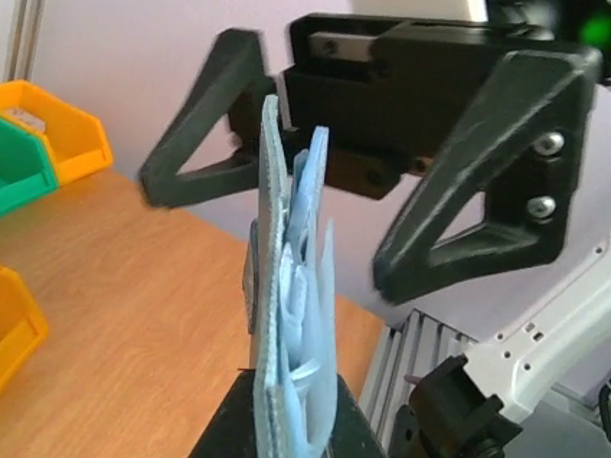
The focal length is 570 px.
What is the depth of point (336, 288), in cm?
85.1
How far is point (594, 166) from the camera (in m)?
0.676
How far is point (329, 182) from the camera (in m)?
0.234
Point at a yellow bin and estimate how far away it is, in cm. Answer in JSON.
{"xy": [74, 138], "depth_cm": 82.1}
